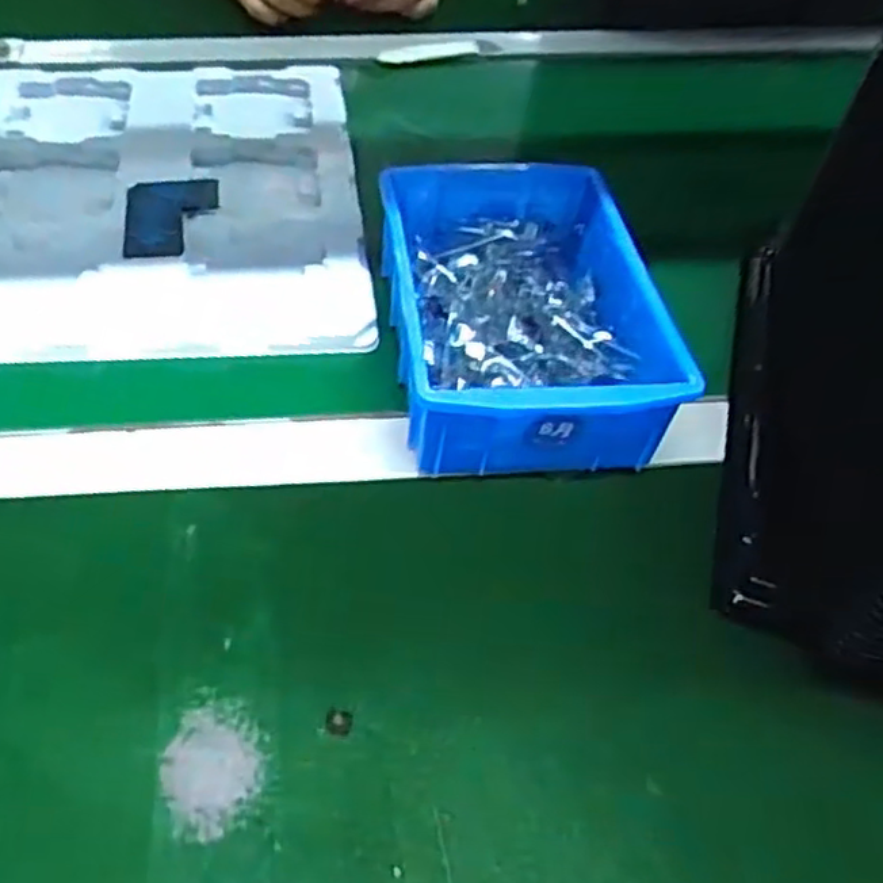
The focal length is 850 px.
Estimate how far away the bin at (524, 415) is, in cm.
47.1
